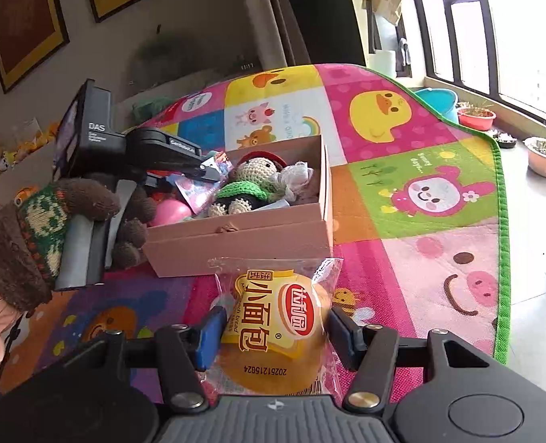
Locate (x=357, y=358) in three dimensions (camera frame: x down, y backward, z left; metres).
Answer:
(0.044, -0.087, -0.028)

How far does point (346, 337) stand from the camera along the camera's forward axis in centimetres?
9.7

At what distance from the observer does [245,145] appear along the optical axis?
1.718 feet

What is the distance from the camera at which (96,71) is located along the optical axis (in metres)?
1.266

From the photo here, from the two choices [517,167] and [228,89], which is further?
[517,167]

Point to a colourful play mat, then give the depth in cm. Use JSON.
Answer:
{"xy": [412, 196], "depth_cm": 35.3}

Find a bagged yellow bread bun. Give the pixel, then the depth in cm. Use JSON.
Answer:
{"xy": [276, 332], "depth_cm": 10.9}

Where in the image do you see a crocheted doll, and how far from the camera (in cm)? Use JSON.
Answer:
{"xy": [251, 184], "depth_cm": 33.9}

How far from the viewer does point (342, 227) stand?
329 mm

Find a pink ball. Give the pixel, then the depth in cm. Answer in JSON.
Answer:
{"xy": [171, 212], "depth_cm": 30.9}

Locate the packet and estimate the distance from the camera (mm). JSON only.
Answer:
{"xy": [197, 192], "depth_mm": 329}

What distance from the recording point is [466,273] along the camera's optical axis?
230mm

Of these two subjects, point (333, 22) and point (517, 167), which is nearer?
point (333, 22)

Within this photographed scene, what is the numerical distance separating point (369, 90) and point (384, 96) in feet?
0.103

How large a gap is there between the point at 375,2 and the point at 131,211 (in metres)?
1.524

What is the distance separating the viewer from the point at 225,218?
27.2 centimetres

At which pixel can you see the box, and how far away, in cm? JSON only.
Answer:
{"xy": [239, 238], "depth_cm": 27.8}

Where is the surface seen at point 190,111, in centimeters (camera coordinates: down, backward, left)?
(-23.8, -59.5, 17.6)

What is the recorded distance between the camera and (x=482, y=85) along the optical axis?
209.5 centimetres

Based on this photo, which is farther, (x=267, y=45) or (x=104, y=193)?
(x=267, y=45)

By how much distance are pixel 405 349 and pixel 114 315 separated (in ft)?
1.024

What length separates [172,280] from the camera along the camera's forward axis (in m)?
0.320

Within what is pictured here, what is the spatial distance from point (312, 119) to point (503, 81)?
97.53 inches
